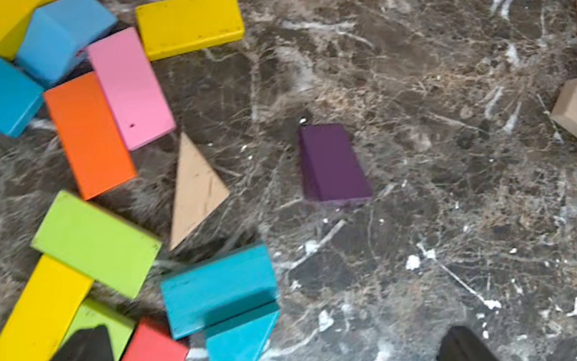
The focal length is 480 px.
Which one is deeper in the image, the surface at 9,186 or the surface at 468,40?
The surface at 468,40
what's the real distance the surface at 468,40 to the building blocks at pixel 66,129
Approximately 25.9 cm
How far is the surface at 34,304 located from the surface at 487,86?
Approximately 29.6 cm
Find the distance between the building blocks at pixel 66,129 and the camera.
Approximately 25.6 cm
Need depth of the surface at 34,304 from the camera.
Approximately 25.5 cm
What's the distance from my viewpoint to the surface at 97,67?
Approximately 25.8 cm
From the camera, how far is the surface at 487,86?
Approximately 32.1 cm
